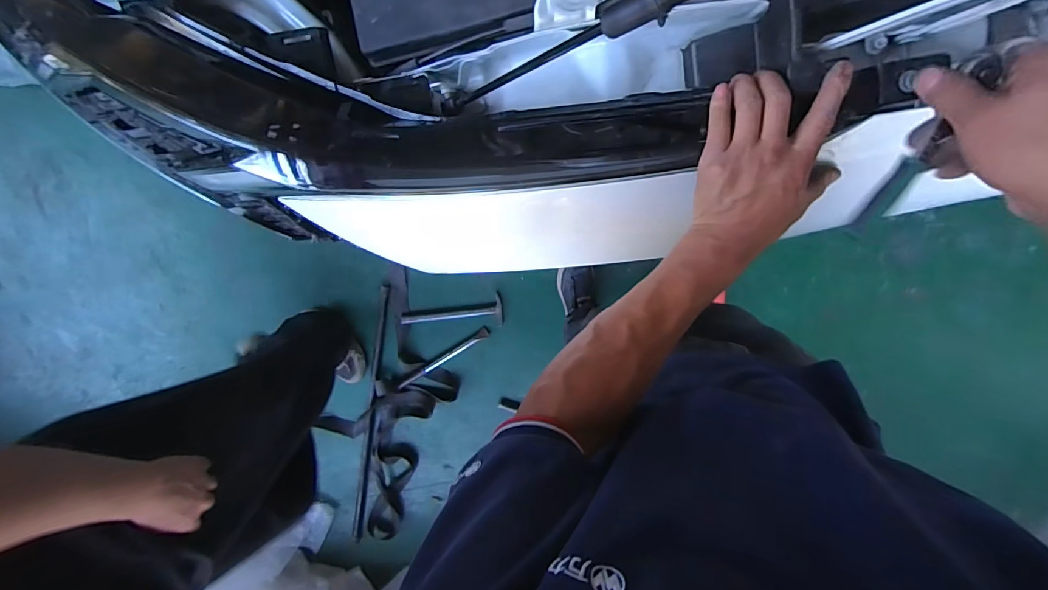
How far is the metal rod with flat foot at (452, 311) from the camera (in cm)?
134.6
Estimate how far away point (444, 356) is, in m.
1.38
